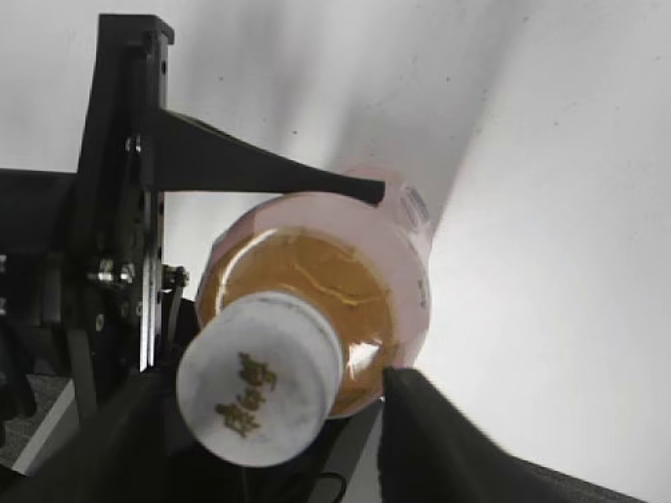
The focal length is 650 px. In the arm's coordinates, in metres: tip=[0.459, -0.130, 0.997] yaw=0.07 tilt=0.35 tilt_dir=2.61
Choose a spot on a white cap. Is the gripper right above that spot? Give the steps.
White cap: pixel (258, 376)
Spot straight below the gripper: (274, 419)
Offset right in the image ~ -0.002 m
Offset up in the image ~ 0.008 m
Image right, in the arm's axes = (cos(yaw), sin(yaw)) = (cos(0.07), sin(0.07)) = (0.998, 0.070)
Image up, in the arm's axes = (-sin(yaw), cos(yaw)) = (-0.070, 0.998)
Move = offset right * image right + offset up * image up = -0.002 * (0.998, 0.070) + 0.008 * (-0.070, 0.998) = (-0.003, 0.008) m
Goal = tip + move = (0.459, -0.130) + (-0.003, 0.008) = (0.456, -0.122) m
Distance to move = sqrt((-0.003)**2 + 0.008**2) = 0.009 m
Lined up (within 0.02 m)? 0.009 < 0.02, so yes
